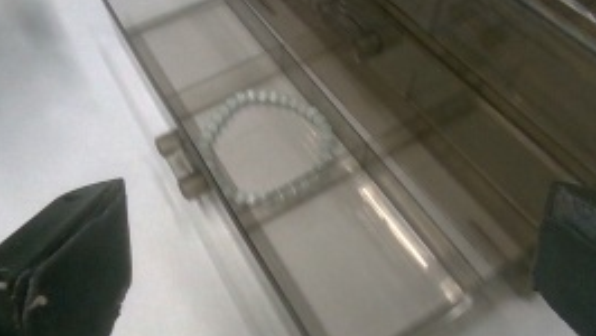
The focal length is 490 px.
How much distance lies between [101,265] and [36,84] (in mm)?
216

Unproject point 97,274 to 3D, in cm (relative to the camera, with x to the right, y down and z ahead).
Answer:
(-3.2, 1.7, 7.7)

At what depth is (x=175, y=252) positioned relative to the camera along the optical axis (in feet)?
0.659

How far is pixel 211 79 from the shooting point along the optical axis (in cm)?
25.7

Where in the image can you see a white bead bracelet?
(269, 151)

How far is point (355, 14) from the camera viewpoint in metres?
0.201

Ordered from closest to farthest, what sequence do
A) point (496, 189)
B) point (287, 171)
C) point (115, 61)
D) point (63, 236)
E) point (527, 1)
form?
point (63, 236), point (527, 1), point (496, 189), point (287, 171), point (115, 61)

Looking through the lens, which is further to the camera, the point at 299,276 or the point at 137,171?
the point at 137,171

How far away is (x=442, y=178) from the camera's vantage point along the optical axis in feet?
0.718

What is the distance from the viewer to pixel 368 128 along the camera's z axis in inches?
9.27

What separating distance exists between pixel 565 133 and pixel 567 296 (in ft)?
0.231

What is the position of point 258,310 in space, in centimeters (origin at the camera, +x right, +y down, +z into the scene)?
(-1.5, 5.5, 18.7)

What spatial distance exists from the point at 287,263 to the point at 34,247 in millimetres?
139

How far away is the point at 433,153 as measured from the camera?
22.6 centimetres

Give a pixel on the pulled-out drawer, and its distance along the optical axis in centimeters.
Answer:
(301, 247), 20.2 centimeters

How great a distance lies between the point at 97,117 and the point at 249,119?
7.7 centimetres

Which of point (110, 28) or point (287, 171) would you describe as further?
point (110, 28)

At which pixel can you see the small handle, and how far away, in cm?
(175, 162), 20.9 cm

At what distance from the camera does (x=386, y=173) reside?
22.1cm

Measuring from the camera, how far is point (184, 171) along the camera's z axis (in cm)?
20.5
